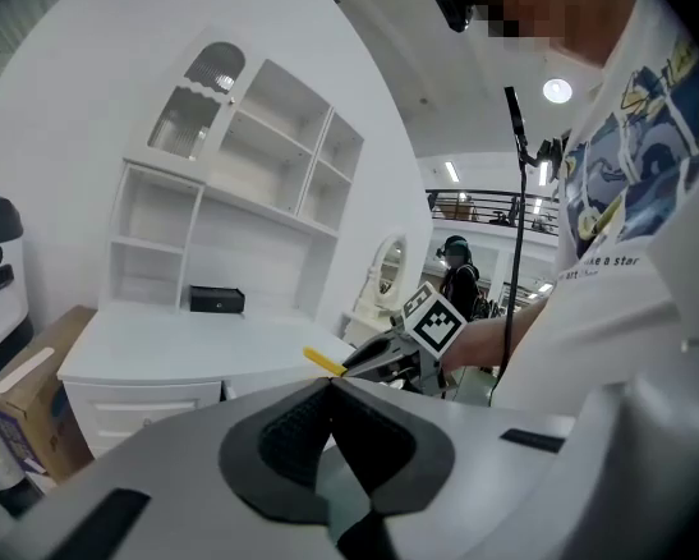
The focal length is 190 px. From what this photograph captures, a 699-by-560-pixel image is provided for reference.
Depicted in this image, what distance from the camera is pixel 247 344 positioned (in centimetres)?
57.9

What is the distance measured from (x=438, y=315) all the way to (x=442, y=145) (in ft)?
17.478

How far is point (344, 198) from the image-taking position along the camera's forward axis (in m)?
1.031

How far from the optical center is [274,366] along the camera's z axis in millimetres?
518

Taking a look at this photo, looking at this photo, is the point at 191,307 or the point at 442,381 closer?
the point at 442,381

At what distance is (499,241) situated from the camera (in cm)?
345.8

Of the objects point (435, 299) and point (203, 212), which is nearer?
point (435, 299)

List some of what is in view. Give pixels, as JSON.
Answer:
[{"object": "yellow handle", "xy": [322, 361]}]

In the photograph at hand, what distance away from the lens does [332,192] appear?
1.095 metres

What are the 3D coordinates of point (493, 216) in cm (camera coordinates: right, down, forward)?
(323.3, -141.0, 371.6)

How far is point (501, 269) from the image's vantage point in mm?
3471

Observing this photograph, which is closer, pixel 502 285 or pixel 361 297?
pixel 361 297

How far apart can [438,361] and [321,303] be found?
0.889 metres

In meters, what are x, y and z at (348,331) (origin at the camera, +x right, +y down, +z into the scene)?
(-0.008, 0.437, 1.589)

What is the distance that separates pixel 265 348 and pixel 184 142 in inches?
32.27

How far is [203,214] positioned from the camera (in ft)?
2.343

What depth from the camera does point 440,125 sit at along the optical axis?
3.605 meters

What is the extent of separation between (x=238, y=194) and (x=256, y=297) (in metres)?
0.574
